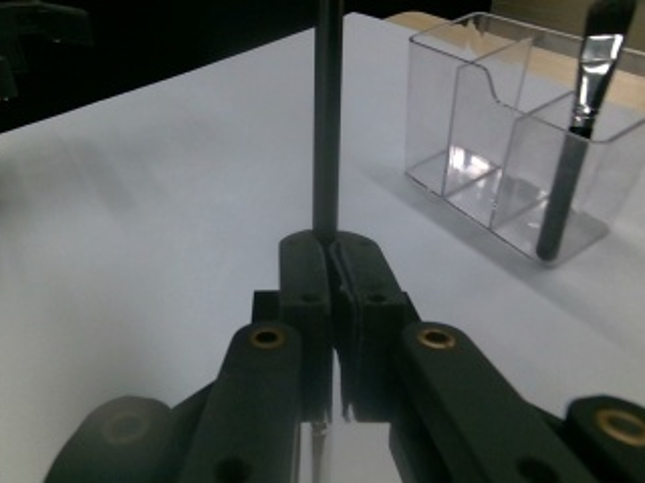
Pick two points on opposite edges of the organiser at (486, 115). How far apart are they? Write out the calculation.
True size: about 12.1 cm
Edge pixels: (506, 243), (559, 32)
Apparent size = sqrt((559 - 506)^2 + (243 - 32)^2) = 218 px
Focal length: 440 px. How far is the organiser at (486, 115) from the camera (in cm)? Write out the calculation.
Distance from the camera = focal length * true size / apparent size = 440 * 12.1 / 218 = 24.4 cm
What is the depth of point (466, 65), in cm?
23.3
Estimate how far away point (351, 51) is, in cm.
50.7
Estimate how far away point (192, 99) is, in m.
0.48
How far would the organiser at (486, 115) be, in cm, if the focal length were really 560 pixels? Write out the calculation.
Distance from the camera = focal length * true size / apparent size = 560 * 12.1 / 218 = 31.1 cm
